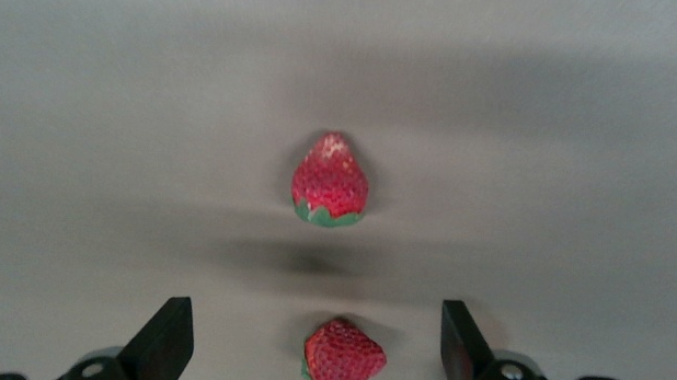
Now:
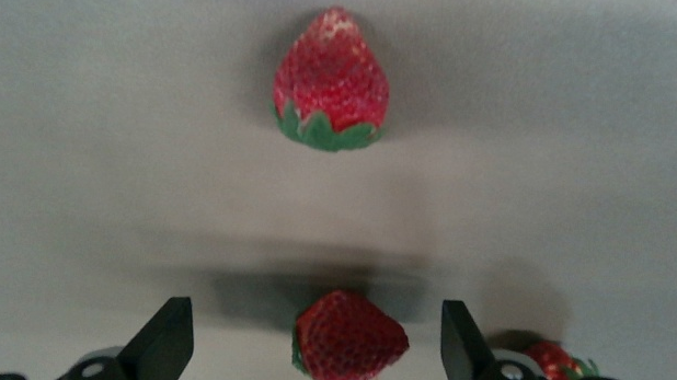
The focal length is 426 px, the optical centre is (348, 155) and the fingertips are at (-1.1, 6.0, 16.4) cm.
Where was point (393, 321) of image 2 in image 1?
[376, 344]
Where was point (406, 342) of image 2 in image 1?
[385, 360]
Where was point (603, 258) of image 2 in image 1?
[529, 295]
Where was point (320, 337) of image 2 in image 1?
[322, 356]
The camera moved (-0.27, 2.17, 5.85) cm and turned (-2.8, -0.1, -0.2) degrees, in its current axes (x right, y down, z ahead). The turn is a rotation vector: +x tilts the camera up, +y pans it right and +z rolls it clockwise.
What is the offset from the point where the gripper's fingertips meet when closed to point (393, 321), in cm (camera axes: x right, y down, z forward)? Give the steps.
In image 1: (376, 344)
Lens distortion: small, but there's too little parallax to triangulate reliably
Estimated depth ≈ 14.7 cm
Right of the camera = (x - centre x) · depth / focal length = (393 - 348) · 14.7 / 426 = 1.6 cm
Down from the camera = (y - centre y) · depth / focal length = (321 - 155) · 14.7 / 426 = 5.7 cm
Offset = (right, down, depth) - fingertips = (1.6, 5.7, 14.7) - (-1.1, 6.0, 16.4) = (2.7, -0.3, -1.7) cm
Between the fingers? maybe
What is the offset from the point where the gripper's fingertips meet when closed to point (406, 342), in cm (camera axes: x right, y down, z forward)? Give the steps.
In image 1: (385, 360)
Lens distortion: small
Corrected for the turn = (385, 360) rotated by (2.8, 0.1, 0.2) degrees = (384, 335)
Parallax in x = 384 - 406 = -22 px
Pixels from centre = 384 - 348 = 36 px
Depth = (focal length · move right - pixels from centre · move ahead) / parallax = (426 · (-0.27) - 36 · 5.85) / (-22) = (-115.02 - 210.6) / (-22) = -325.62 / (-22) = 14.8 cm
Right of the camera = (x - centre x) · depth / focal length = (406 - 348) · 14.8 / 426 = 2.0 cm
Down from the camera = (y - centre y) · depth / focal length = (342 - 155) · 14.8 / 426 = 6.5 cm
Offset = (right, down, depth) - fingertips = (2.0, 6.5, 14.8) - (-1.1, 6.0, 16.4) = (3.1, 0.5, -1.6) cm
Between the fingers? maybe
